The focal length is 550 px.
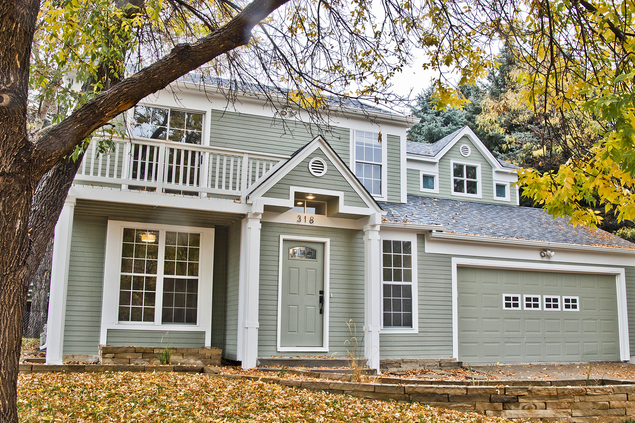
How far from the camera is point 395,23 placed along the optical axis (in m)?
6.85

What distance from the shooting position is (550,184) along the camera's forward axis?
5.37 m

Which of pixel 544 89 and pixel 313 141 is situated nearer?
pixel 544 89

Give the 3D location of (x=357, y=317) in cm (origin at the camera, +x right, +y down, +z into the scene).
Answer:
(80, 215, 1112)

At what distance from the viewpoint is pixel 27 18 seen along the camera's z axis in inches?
171

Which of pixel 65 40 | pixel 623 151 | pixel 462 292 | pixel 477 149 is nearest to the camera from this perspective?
pixel 623 151

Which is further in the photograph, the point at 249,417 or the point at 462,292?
the point at 462,292

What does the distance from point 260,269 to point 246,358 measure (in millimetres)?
1723

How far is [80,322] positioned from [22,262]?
6518mm

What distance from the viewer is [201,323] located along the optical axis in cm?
1082

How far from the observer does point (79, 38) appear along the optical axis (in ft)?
17.5

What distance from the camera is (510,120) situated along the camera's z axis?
23.7 metres

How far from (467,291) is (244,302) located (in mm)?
5568

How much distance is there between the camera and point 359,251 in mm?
11394

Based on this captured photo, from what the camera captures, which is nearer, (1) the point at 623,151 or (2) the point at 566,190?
(1) the point at 623,151

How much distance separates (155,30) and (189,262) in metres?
4.52

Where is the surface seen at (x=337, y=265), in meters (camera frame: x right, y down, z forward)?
(0.41, 1.10, 11.19)

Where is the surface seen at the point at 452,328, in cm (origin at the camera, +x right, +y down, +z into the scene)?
(305, 263, 1237)

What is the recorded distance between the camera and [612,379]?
7.39 m

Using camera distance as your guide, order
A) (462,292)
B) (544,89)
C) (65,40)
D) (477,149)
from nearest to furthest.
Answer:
(65,40) < (544,89) < (462,292) < (477,149)

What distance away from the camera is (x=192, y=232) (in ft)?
36.4

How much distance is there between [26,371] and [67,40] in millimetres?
5241

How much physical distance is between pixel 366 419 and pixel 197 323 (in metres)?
5.96
